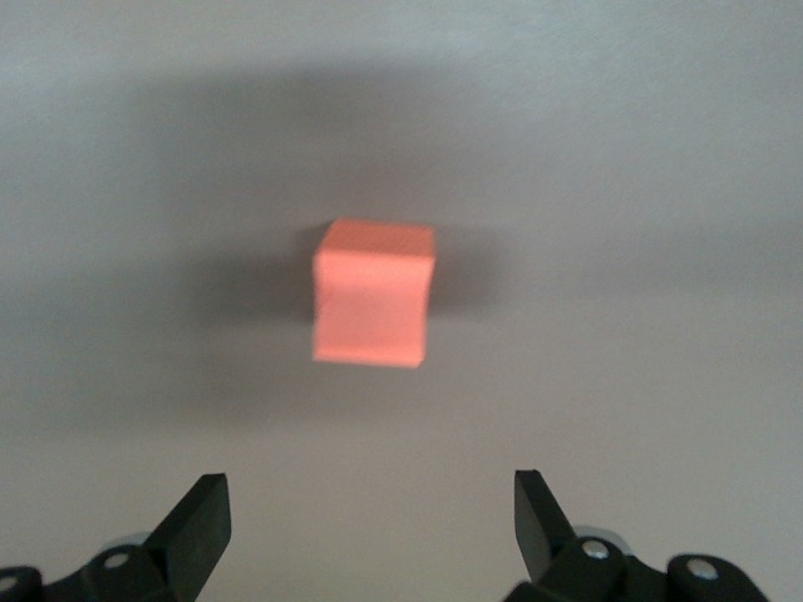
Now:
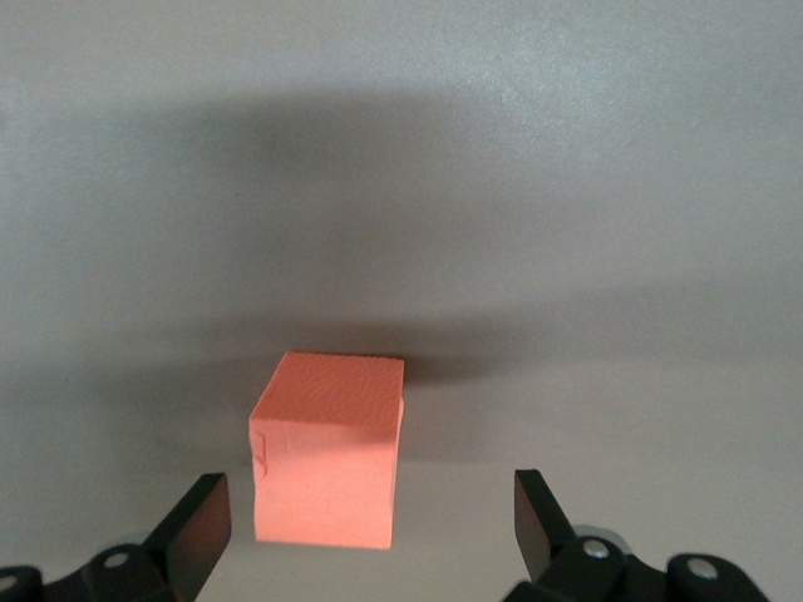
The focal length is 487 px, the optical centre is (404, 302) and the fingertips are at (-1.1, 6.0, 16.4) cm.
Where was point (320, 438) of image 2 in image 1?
[371, 266]
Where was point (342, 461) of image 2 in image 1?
[387, 286]
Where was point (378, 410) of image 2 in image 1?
[415, 251]
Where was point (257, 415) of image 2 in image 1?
[324, 248]
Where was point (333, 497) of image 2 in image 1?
[378, 316]
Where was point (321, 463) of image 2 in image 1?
[371, 287]
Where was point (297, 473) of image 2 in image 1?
[352, 295]
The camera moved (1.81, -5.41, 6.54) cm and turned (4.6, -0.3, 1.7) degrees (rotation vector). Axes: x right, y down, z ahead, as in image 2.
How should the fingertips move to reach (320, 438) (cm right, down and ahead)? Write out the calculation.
Match in image 1: (371, 266)
Lens distortion: small
With the camera's turn undone = (371, 266) rotated by (-4.6, 0.3, -1.7) degrees = (373, 306)
Shift in y = 306 - 438 = -132 px
Pixels from centre = 306 - 302 = 4 px
Depth = (focal length × move down - pixels from centre × move ahead) / shift = (487 × (-5.41) - 4 × 6.54) / (-132) = (-2634.67 - 26.16) / (-132) = -2660.83 / (-132) = 20.2 cm
Right of the camera = (x - centre x) × depth / focal length = (320 - 404) × 20.2 / 487 = -3.5 cm
Down from the camera = (y - centre y) × depth / focal length = (438 - 302) × 20.2 / 487 = 5.6 cm
Offset = (right, down, depth) - fingertips = (-3.5, 5.6, 20.2) - (-1.1, 6.0, 16.4) = (-2.4, -0.4, 3.8) cm
Would closing now pinch that exact spot? no
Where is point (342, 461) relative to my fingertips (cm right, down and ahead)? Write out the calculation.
Match in image 1: (387, 286)
Lens distortion: small
With the camera's turn undone = (387, 286) rotated by (-4.6, 0.3, -1.7) degrees = (390, 326)
Shift in y = 326 - 461 = -135 px
Pixels from centre = 326 - 302 = 24 px
Depth = (focal length × move down - pixels from centre × move ahead) / shift = (487 × (-5.41) - 24 × 6.54) / (-135) = (-2634.67 - 156.96) / (-135) = -2791.63 / (-135) = 20.7 cm
Right of the camera = (x - centre x) × depth / focal length = (342 - 404) × 20.7 / 487 = -2.6 cm
Down from the camera = (y - centre y) × depth / focal length = (461 - 302) × 20.7 / 487 = 6.8 cm
Offset = (right, down, depth) - fingertips = (-2.6, 6.8, 20.7) - (-1.1, 6.0, 16.4) = (-1.5, 0.8, 4.3) cm
Would closing now pinch that exact spot? no
